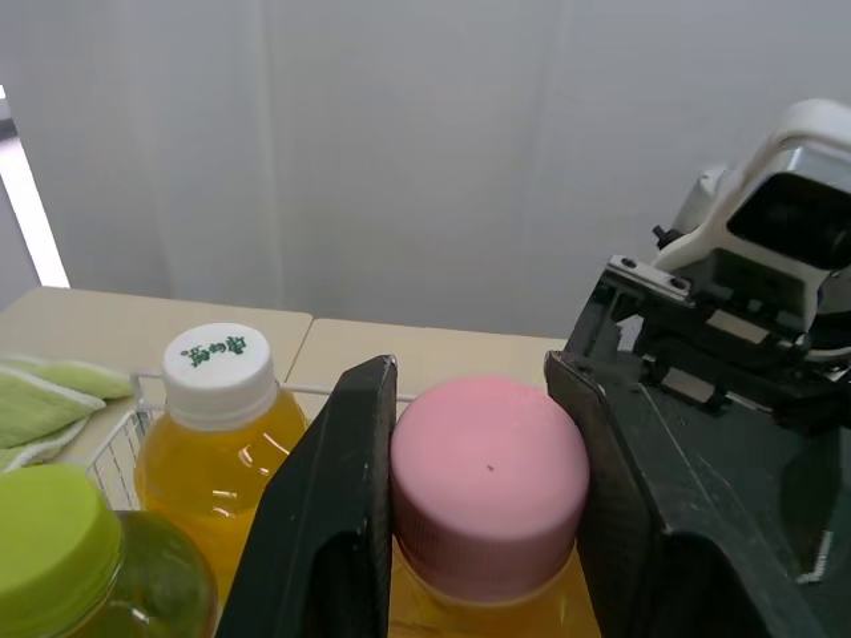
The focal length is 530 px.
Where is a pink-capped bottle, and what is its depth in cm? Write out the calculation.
Location: (488, 461)
Edges: (394, 507), (581, 507)
Size in pixels = 581 - 394 = 187 px
True size ≈ 2.7 cm
Distance from the camera = focal length * true size / size in pixels = 530 * 2.7 / 187 = 7.7 cm
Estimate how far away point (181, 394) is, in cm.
14.3
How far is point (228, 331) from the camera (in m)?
0.159
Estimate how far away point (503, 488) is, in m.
0.072
